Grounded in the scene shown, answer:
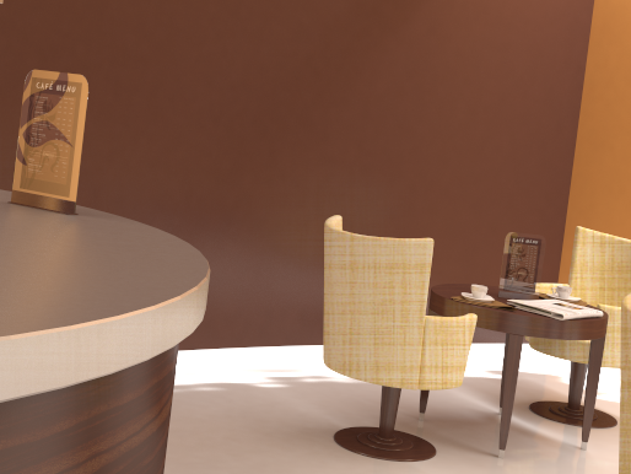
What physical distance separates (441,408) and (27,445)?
4.37 meters

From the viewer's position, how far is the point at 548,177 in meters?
7.45

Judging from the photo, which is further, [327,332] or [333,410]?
[333,410]

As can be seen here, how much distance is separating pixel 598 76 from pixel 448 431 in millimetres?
3030

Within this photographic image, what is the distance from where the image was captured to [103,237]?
2.80m

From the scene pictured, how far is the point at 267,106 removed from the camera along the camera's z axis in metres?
6.16

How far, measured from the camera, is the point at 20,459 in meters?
1.76

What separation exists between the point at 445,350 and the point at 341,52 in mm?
2302

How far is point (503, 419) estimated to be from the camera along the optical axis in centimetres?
515

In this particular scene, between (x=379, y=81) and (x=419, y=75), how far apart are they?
1.00ft

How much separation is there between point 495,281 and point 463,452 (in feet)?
7.65

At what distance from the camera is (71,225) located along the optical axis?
9.73 feet

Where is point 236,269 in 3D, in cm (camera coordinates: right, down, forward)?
(-45, 18, 622)

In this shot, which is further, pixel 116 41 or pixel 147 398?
pixel 116 41

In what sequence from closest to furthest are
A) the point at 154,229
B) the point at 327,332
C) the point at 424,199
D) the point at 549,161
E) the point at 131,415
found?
the point at 131,415
the point at 154,229
the point at 327,332
the point at 424,199
the point at 549,161

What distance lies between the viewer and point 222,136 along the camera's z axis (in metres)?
6.01

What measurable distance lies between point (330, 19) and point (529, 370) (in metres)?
2.66

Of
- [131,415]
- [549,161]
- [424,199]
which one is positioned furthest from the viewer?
[549,161]

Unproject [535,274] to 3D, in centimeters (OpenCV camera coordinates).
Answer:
(111, 19, 555)

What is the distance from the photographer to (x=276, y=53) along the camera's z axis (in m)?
6.15

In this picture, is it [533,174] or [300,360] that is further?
[533,174]

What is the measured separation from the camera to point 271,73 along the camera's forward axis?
6.15 m

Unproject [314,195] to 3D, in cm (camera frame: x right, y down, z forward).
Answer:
(0, -25, 648)
